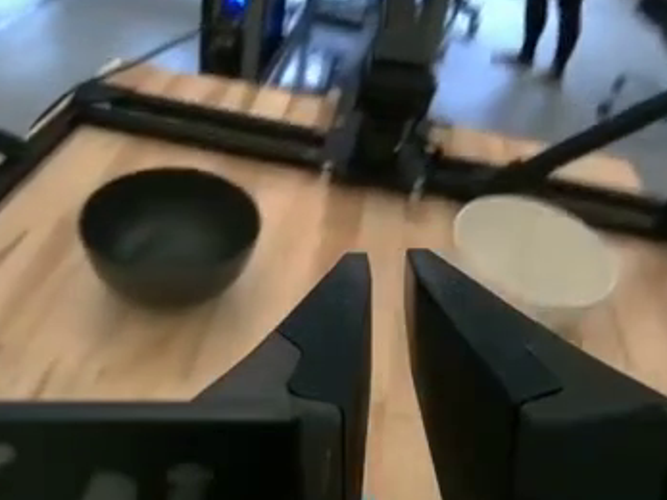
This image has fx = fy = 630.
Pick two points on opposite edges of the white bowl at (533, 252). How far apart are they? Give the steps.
Actual span ≈ 14.7 cm
Opposite edges: (465, 206), (601, 301)
Span in the image = √((601 − 465)² + (301 − 206)²) = 166 px
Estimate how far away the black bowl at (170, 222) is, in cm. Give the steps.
Actual span ≈ 14.4 cm
Opposite edges: (87, 249), (258, 224)
Span in the image = √((258 − 87)² + (249 − 224)²) = 173 px
Distance from the camera = focal length × actual span / span in the image = 630 × 14.4 / 173 = 52.4 cm
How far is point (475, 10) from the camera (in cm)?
417.5
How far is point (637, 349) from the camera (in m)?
0.588
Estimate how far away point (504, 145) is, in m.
0.889
